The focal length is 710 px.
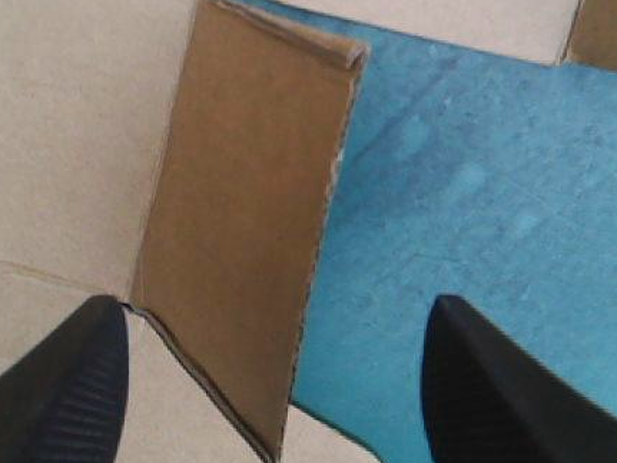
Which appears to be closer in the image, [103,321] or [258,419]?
[103,321]

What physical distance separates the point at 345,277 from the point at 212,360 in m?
0.063

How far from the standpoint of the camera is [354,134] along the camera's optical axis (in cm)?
20.7

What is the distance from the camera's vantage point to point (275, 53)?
0.495 feet

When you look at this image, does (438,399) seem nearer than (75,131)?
Yes

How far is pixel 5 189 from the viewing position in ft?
0.681

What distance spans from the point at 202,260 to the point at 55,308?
0.226ft

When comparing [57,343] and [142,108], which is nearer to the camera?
[57,343]

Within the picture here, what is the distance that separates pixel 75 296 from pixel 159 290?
0.035 meters

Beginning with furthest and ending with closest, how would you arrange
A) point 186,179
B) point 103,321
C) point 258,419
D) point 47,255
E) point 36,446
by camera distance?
1. point 47,255
2. point 186,179
3. point 258,419
4. point 103,321
5. point 36,446

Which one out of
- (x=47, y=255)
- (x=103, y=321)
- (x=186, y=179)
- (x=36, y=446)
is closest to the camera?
(x=36, y=446)

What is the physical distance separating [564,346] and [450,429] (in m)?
0.126

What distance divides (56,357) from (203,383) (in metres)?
0.078

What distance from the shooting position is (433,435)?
4.71 inches

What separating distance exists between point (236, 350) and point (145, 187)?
72mm

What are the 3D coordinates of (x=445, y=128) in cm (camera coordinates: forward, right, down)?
(20.6, 4.0, -3.0)

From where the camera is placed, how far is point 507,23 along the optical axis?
0.652 ft

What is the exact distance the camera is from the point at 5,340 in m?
0.220

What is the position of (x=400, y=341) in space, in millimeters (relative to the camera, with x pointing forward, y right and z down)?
(223, 28, 33)

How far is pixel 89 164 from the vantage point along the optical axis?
206mm

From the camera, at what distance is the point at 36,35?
19.6cm

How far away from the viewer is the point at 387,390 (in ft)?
0.745

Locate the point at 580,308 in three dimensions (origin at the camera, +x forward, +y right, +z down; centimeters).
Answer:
(22.1, 8.0, 2.2)
